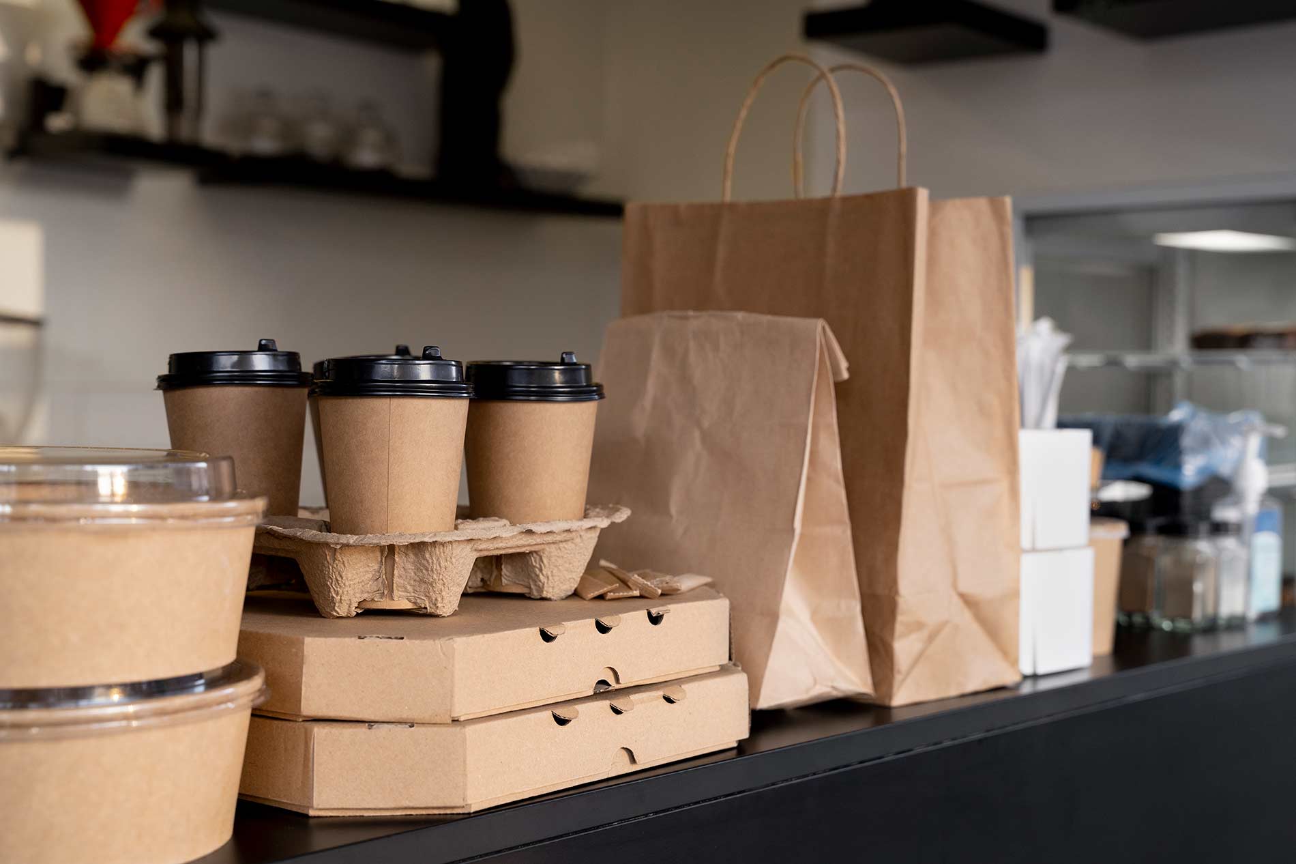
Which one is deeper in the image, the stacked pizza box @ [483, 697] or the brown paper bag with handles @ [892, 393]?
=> the brown paper bag with handles
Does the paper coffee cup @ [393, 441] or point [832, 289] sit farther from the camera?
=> point [832, 289]
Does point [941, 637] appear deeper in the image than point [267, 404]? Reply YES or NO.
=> YES
